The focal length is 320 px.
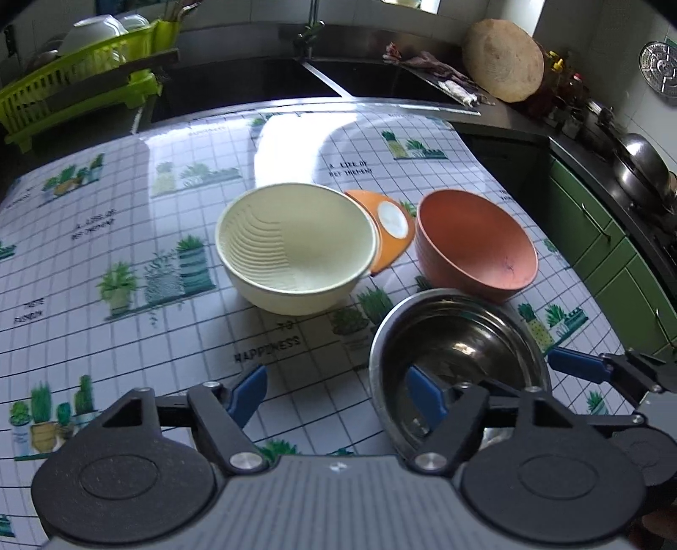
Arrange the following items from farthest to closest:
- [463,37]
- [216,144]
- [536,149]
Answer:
[463,37]
[536,149]
[216,144]

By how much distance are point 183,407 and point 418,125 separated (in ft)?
1.605

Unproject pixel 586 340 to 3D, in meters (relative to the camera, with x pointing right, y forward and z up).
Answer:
(0.266, 0.257, -0.052)

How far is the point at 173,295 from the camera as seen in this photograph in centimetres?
22.7

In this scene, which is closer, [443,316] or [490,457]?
[490,457]

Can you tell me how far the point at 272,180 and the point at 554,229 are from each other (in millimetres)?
902

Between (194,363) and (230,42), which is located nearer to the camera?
(194,363)

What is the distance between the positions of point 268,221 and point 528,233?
31.2 centimetres

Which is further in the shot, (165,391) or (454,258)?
(454,258)

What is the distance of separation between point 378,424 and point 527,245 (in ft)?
0.666

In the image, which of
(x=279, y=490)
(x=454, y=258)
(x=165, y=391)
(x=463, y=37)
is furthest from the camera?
(x=463, y=37)

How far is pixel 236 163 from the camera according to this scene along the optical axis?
317 mm

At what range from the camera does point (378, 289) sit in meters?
0.261

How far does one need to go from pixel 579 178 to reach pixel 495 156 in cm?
29.1

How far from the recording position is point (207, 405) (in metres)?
0.081

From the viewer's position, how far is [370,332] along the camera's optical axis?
23.6 centimetres

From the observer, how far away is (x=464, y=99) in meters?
0.668

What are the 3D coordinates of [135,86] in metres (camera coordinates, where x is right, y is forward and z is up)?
(-0.400, 0.421, 0.406)

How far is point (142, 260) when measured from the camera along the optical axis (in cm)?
23.7

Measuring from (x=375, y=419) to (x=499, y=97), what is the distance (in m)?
1.085

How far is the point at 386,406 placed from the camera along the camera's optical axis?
157mm

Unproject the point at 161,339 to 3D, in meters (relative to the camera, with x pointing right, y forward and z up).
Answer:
(-0.131, 0.206, -0.036)

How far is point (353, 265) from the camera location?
224mm
